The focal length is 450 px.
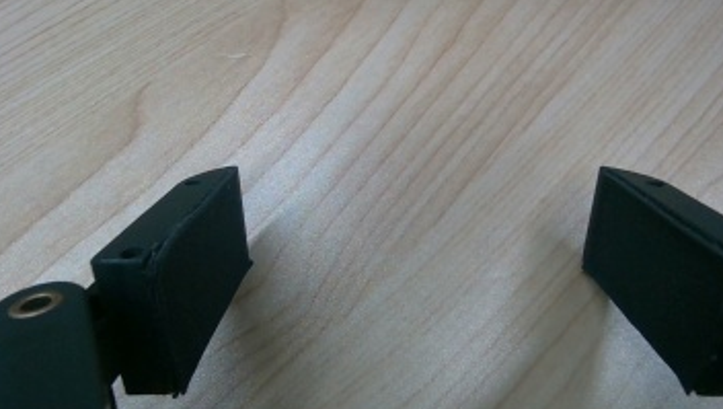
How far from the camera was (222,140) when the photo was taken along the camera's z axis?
0.391 ft

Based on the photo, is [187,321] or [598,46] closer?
[187,321]

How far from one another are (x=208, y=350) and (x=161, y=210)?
0.038m

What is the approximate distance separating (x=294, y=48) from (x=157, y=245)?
0.279 feet

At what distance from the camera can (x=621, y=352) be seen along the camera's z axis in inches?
3.75

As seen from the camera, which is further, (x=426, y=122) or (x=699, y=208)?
(x=426, y=122)

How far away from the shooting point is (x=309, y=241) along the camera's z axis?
107 millimetres

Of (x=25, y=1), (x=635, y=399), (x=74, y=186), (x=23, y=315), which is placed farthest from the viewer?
(x=25, y=1)

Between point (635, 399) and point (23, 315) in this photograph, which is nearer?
point (23, 315)

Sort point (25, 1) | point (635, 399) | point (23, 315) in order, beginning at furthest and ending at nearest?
point (25, 1) > point (635, 399) > point (23, 315)

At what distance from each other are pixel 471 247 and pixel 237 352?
5.7cm

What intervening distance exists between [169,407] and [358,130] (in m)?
0.077

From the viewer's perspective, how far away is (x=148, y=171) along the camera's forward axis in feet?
0.380

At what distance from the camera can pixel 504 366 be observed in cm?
9.5

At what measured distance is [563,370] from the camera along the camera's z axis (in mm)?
94

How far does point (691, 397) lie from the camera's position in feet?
0.299

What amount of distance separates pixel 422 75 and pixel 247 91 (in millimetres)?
49

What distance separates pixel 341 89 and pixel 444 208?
0.045m

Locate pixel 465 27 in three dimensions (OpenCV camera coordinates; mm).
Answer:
(32, -54, 132)

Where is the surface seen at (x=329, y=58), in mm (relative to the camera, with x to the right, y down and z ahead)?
(-9, -43, 129)

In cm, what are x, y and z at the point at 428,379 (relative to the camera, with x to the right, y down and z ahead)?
(1.4, 3.7, 9.4)

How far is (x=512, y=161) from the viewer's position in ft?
0.373

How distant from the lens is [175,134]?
120 millimetres
